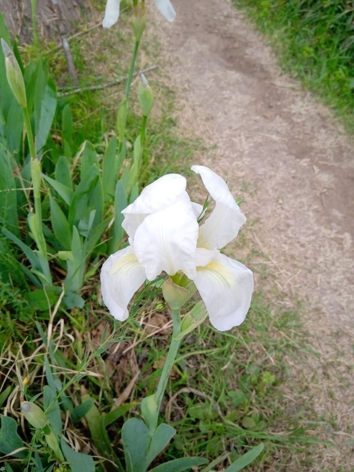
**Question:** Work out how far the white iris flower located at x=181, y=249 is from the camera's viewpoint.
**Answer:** It's about 34.9 cm away.

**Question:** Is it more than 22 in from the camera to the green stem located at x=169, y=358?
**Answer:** No.

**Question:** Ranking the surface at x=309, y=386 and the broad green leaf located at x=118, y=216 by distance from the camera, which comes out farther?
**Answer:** The surface at x=309, y=386 is further.

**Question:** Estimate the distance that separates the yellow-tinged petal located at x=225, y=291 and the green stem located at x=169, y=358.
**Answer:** They're about 8.2 cm apart.

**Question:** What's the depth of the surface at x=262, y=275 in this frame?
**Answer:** 81.6 cm or so.

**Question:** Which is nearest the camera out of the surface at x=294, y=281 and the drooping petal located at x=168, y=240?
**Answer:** That would be the drooping petal located at x=168, y=240.

